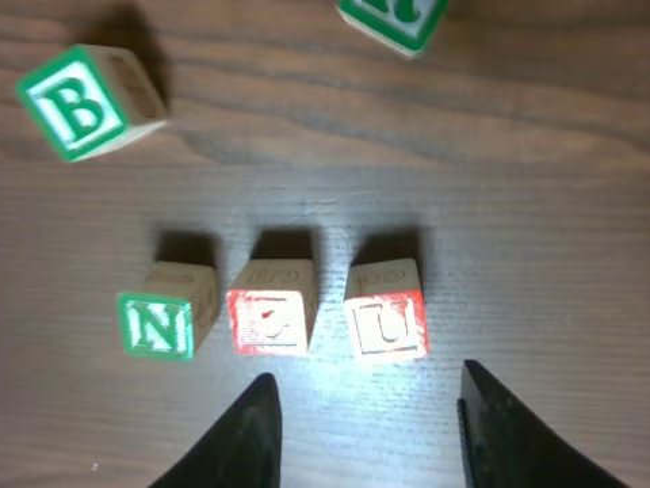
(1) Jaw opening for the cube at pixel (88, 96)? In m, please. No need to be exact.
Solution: 0.04 m
